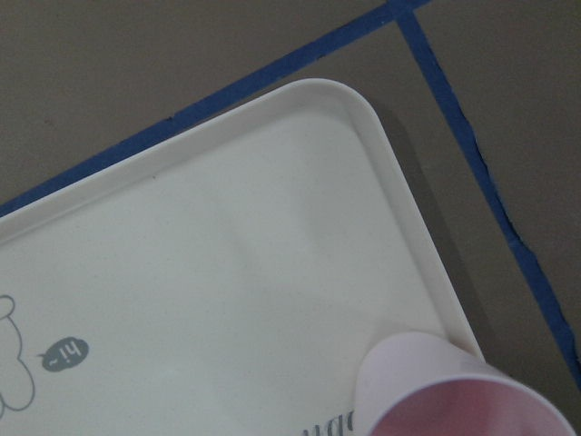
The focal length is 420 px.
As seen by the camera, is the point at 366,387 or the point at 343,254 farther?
the point at 343,254

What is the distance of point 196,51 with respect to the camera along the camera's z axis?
224 millimetres

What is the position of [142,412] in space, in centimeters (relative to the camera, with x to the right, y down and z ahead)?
(-8.1, 10.5, 22.9)

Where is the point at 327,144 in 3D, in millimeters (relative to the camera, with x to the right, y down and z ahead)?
(19, -39, 219)

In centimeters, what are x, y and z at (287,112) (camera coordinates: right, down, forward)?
(-0.2, -5.6, 21.9)

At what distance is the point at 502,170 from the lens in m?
0.22

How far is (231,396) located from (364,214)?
12.0cm

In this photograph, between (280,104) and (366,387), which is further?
(280,104)

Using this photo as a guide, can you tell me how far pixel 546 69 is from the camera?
214 mm

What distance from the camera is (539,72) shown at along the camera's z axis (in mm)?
214

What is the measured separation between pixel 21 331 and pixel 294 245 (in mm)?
158

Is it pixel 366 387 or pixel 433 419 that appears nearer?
pixel 366 387

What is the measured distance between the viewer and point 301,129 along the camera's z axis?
0.22 metres

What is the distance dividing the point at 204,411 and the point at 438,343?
0.13m

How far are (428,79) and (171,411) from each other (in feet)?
0.73

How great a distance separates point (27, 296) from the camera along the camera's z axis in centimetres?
23.1

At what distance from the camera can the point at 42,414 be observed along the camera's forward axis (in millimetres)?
232

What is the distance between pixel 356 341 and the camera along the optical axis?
0.22 m

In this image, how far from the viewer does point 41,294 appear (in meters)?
0.23

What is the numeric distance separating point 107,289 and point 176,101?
10.8cm
